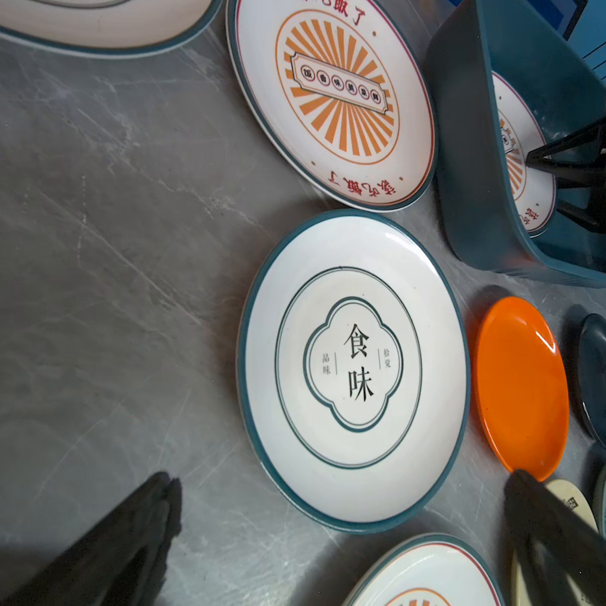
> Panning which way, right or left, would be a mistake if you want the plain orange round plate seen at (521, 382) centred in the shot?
left
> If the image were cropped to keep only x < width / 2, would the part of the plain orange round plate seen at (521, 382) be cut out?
yes
